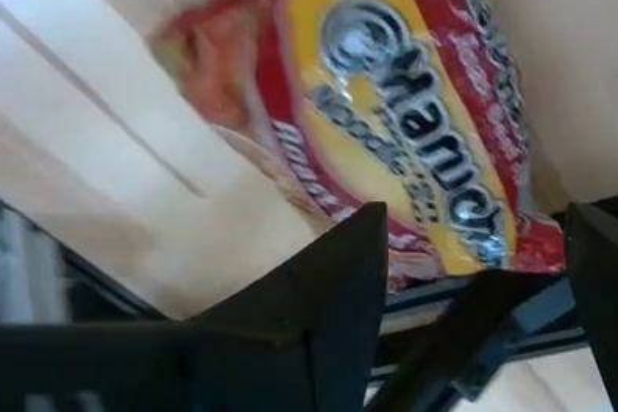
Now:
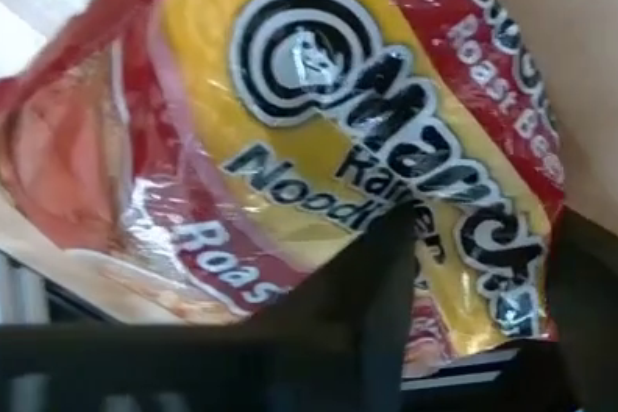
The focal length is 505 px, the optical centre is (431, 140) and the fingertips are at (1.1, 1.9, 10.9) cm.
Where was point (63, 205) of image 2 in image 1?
[214, 94]
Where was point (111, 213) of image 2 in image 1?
[241, 105]
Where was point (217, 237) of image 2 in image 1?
[296, 138]
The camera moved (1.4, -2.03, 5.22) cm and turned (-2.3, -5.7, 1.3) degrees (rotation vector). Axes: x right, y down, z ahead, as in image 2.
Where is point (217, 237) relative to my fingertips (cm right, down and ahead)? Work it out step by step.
In image 1: (296, 138)
Lens distortion: small
Without the rotation = (296, 138) rotated by (2.3, 5.7, -1.3) degrees = (348, 120)
Parallax in x = 348 - 217 = 131 px
Pixels from centre = 348 - 431 = -83 px
Depth = (focal length × move right - pixels from centre × move ahead) / parallax = (505 × 1.4 - (-83) × 5.22) / 131 = (707 - (-433.26)) / 131 = 1140.26 / 131 = 8.7 cm
Right of the camera = (x - centre x) × depth / focal length = (217 - 431) × 8.7 / 505 = -3.7 cm
Down from the camera = (y - centre y) × depth / focal length = (237 - 140) × 8.7 / 505 = 1.7 cm
From the fingertips = (right, down, depth) - fingertips = (-3.7, 1.7, 8.7) - (1.1, 1.9, 10.9) = (-4.8, -0.2, -2.2) cm
Between the fingers? maybe
